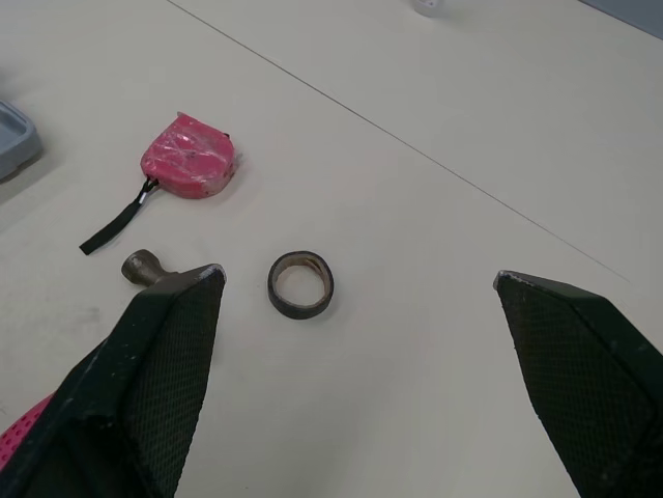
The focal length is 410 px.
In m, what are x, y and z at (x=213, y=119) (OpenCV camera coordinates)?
(-0.094, -0.105, 0.318)

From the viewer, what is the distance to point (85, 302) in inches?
9.16

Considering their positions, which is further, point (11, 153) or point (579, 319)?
point (11, 153)

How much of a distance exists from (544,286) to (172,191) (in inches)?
9.96

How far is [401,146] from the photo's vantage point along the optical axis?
335mm

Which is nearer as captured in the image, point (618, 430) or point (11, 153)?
point (618, 430)

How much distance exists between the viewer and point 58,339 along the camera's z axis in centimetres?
22.1

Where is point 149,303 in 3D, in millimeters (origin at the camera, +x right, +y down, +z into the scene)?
(-32, 9, 71)

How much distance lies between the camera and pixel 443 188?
31.9 cm

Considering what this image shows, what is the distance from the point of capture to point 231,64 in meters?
0.36

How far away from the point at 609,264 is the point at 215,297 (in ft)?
1.05

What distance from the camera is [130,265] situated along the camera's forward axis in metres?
0.23

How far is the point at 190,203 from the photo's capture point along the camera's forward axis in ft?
0.91

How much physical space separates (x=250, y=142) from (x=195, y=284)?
25.1cm

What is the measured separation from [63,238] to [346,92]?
25.0 cm

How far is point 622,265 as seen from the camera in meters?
0.31

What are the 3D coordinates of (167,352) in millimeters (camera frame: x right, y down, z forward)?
(-27, 17, 67)

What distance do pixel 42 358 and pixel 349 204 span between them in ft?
0.68

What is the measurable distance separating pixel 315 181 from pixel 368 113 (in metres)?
0.09

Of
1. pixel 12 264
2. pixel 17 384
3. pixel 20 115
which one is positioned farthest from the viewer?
pixel 20 115

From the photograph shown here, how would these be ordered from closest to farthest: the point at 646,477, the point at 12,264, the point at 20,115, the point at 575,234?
the point at 646,477
the point at 12,264
the point at 20,115
the point at 575,234

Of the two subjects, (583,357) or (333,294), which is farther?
(333,294)

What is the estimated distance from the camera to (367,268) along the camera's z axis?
10.60 inches
